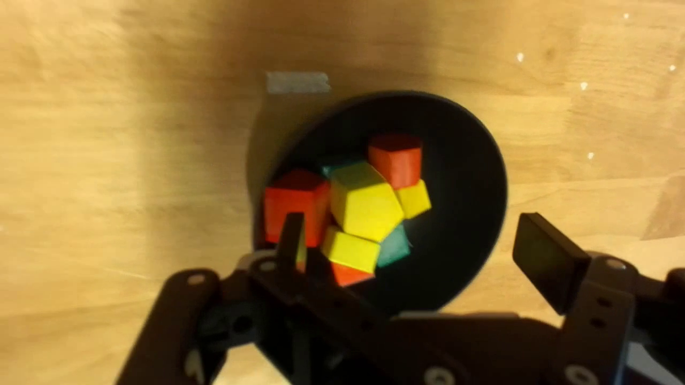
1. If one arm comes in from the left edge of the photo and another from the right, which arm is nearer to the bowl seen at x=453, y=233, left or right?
Right.
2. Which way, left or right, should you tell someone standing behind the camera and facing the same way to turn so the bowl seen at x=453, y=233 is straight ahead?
Right.
